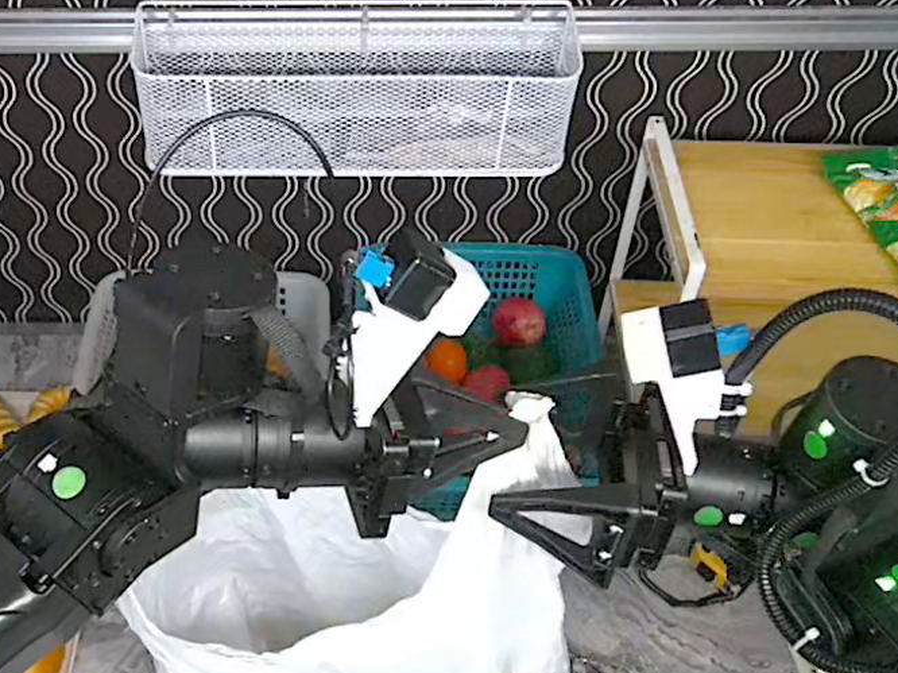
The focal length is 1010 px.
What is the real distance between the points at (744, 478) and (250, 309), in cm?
30.6
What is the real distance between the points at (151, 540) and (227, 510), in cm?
34.4
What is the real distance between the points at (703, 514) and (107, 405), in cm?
33.7
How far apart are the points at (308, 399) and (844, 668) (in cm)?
32.2
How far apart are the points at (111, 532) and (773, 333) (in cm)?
33.5
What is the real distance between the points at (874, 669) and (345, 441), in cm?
29.7
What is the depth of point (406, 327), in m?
0.48
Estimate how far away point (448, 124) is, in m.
0.98
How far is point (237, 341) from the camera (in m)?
0.45
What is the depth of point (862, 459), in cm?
50.6
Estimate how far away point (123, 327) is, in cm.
44.6
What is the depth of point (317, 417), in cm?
50.4
